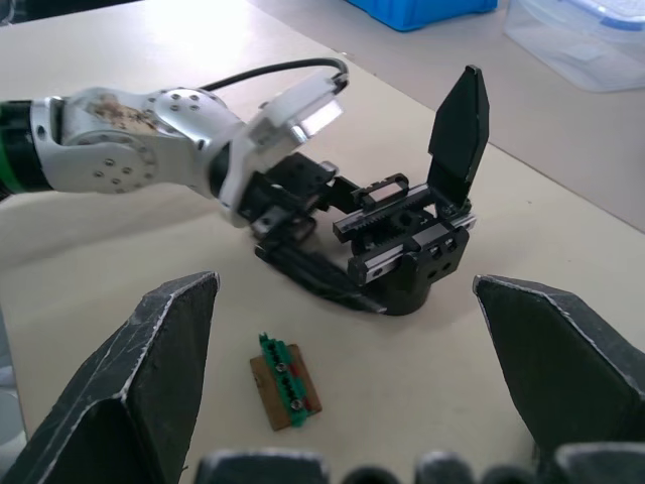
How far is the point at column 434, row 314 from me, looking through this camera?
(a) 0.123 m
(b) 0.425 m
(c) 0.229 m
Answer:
c
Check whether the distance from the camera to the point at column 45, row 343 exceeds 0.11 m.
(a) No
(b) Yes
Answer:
b
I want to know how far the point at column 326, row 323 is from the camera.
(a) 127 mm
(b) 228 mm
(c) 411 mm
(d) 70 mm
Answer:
b
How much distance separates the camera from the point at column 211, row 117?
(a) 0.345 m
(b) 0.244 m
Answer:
b
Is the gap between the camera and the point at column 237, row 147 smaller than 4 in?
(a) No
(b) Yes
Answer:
a
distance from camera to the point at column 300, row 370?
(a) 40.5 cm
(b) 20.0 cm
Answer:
b
